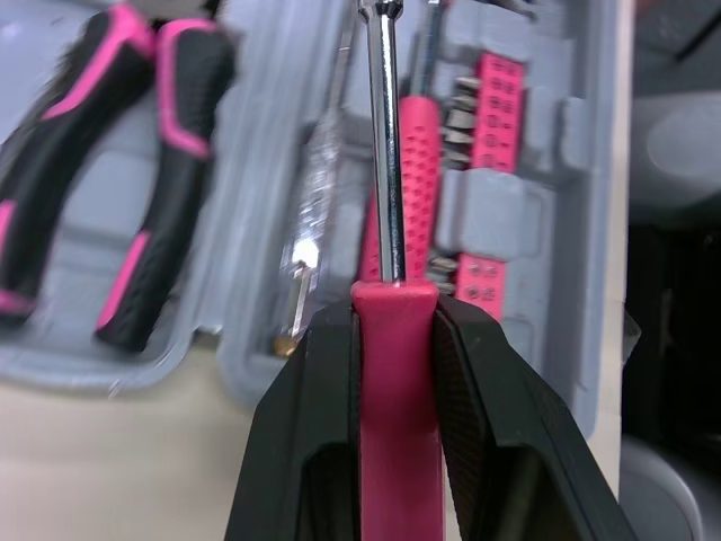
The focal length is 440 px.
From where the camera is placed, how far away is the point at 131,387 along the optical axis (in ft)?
0.422

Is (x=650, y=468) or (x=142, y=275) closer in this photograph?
(x=142, y=275)

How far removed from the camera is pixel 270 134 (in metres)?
0.139

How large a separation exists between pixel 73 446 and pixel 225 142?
0.100 metres

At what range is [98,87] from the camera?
133mm

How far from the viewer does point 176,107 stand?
0.132 meters

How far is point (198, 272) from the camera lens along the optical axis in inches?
5.18

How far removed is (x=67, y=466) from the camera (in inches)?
5.05

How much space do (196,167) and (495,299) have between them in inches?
3.90

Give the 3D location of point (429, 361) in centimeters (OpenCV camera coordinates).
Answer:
(1.4, 1.7, 8.7)

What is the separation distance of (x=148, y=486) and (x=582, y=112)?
192 mm

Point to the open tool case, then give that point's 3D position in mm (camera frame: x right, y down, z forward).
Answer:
[569,283], at (74, 3, 152)

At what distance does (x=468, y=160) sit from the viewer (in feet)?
0.502

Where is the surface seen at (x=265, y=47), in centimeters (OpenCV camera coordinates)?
(-3.0, -7.4, 14.4)

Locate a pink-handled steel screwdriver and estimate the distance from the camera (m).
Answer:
(385, 170), 0.097 m

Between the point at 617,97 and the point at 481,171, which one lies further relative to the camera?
the point at 617,97

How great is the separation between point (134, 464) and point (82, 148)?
9.6 cm

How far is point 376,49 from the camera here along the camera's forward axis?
98 mm

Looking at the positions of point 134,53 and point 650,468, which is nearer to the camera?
point 134,53
